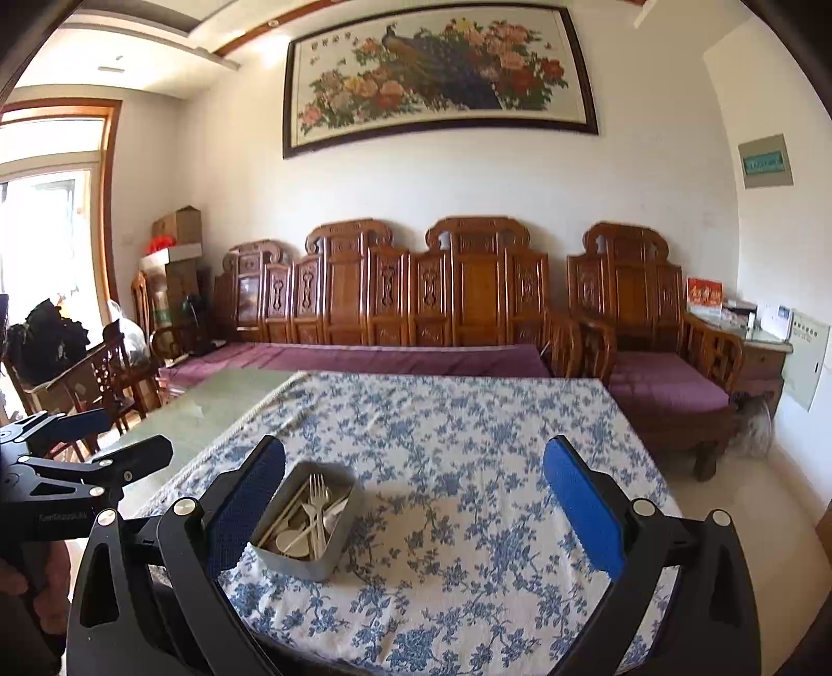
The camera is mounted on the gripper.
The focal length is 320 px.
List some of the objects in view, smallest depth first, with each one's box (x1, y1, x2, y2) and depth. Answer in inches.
spoon: [275, 529, 309, 558]; 14.7 in
blue floral tablecloth: [142, 373, 679, 676]; 14.8 in
fork: [309, 474, 328, 556]; 18.5 in
gray plastic tray: [250, 461, 363, 581]; 20.4 in
wooden armchair: [567, 223, 743, 480]; 40.8 in
wooden sofa: [151, 216, 597, 377]; 59.8 in
cardboard box: [146, 259, 199, 328]; 63.2 in
cardboard box: [151, 205, 202, 245]; 67.6 in

